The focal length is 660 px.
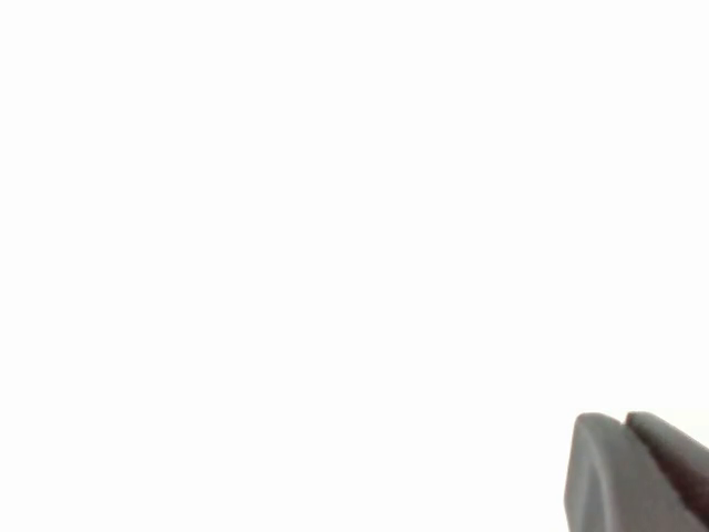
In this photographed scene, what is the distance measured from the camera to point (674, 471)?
0.303ft

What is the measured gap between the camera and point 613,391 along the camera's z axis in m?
0.48

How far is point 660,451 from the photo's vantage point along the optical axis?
0.10 metres

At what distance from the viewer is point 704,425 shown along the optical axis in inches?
18.63

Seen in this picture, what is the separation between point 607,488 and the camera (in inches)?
3.61

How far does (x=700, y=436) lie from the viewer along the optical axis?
475 mm

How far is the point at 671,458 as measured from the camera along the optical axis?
0.313 ft
